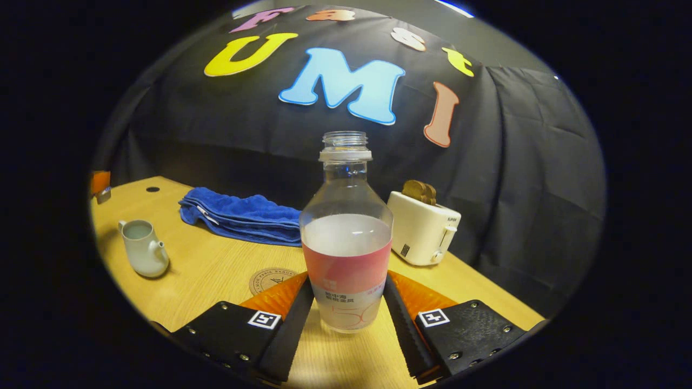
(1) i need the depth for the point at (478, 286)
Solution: 26.5 cm, roughly.
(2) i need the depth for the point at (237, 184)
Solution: 46.2 cm, roughly.
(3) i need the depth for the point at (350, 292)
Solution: 9.8 cm, roughly.
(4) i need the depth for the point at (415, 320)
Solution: 6.8 cm, roughly.
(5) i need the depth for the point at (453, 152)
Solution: 55.4 cm, roughly.
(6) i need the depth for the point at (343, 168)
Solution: 10.1 cm, roughly.
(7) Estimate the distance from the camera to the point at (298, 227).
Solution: Estimated at 31.3 cm.
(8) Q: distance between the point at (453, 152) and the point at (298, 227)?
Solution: I'd say 61.6 cm.
